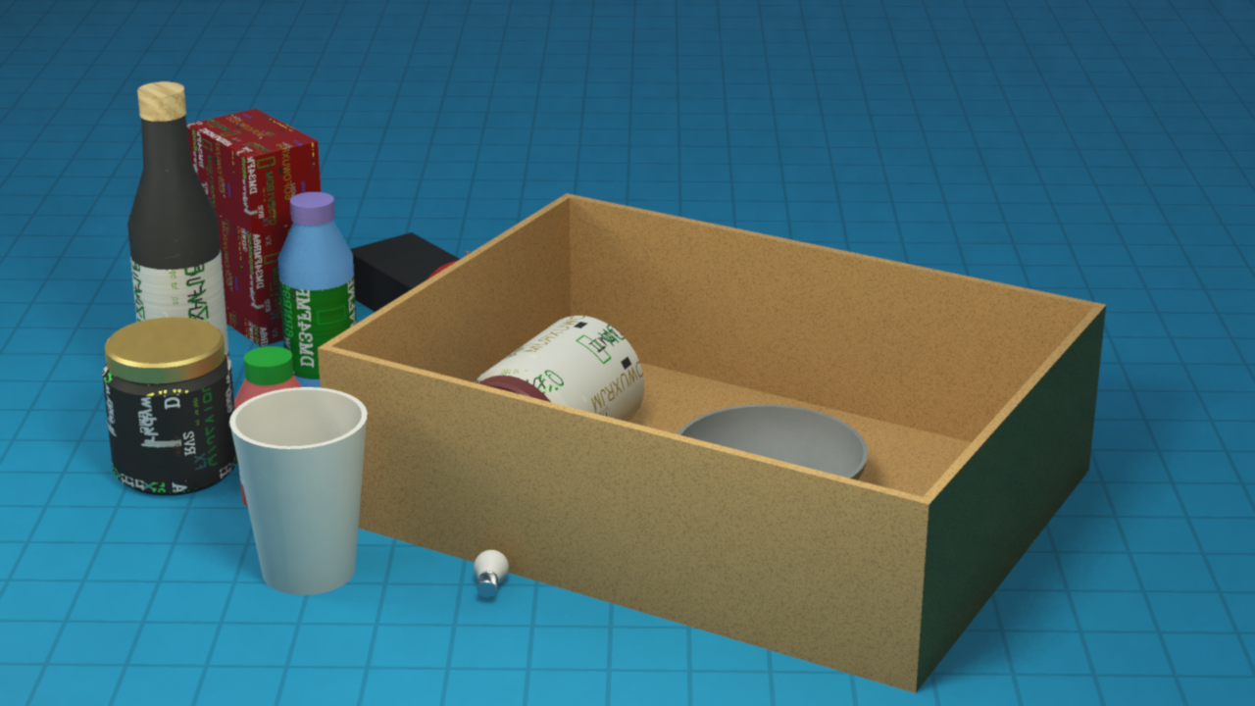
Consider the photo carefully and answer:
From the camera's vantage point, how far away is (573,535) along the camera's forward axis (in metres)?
1.316

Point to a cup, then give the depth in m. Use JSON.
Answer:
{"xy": [303, 484], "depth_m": 1.287}

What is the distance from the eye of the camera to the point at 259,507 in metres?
1.305

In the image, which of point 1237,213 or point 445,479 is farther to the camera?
point 1237,213

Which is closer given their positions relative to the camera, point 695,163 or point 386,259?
point 386,259

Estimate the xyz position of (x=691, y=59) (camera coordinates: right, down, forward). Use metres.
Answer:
(0.066, -0.300, 2.274)

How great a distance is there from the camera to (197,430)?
1.420m

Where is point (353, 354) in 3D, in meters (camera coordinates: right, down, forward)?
(-0.166, 0.001, 1.352)

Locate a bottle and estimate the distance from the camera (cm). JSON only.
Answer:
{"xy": [173, 221], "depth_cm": 147.2}

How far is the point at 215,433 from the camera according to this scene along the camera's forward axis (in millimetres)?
1431

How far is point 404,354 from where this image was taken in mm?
1439

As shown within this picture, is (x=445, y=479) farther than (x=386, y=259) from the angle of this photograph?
No

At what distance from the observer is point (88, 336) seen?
5.445 ft

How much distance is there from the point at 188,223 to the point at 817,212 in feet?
2.018

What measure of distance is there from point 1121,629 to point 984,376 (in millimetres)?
238

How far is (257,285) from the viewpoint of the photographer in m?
1.623

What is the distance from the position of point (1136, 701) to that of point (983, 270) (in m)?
0.607

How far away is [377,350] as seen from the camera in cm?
141.0

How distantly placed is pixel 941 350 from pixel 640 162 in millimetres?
575
